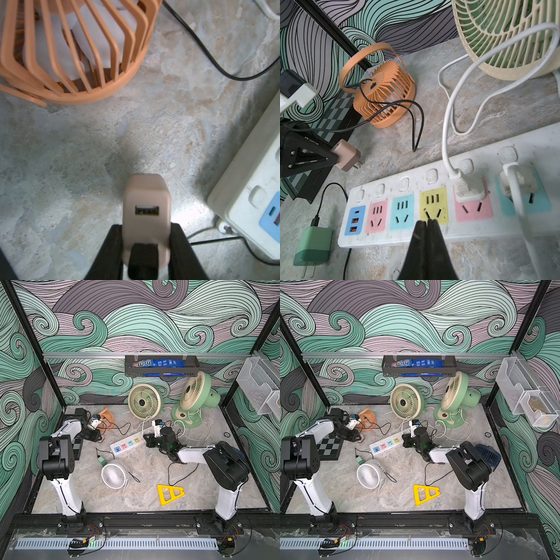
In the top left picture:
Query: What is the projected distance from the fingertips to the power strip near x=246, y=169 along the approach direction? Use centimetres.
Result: Close to 4.7 cm.
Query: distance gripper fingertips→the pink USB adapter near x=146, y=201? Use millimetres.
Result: roughly 28 mm
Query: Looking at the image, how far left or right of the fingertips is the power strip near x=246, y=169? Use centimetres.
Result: 8.6 cm to the right, more or less.
